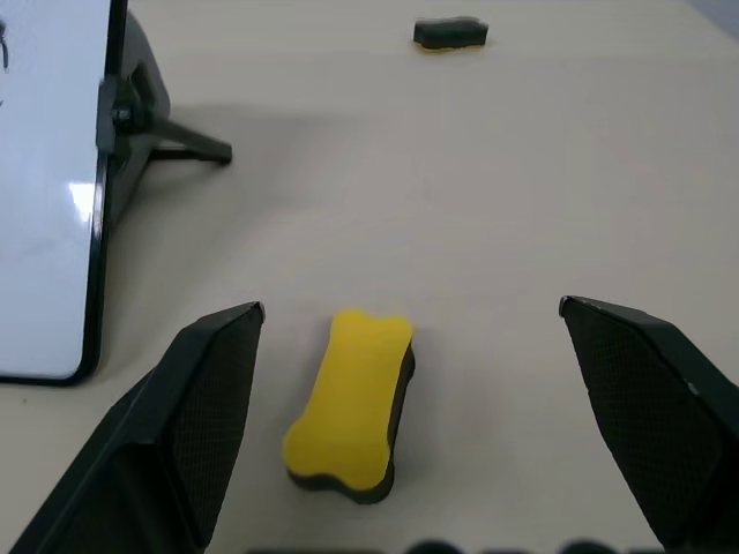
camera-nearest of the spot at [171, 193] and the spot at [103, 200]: spot at [103, 200]
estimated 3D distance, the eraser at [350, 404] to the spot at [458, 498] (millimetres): 46
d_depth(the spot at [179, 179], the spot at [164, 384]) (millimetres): 184
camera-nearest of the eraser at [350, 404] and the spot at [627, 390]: spot at [627, 390]
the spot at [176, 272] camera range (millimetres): 211
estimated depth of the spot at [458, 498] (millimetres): 147
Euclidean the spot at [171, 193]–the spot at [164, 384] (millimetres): 201
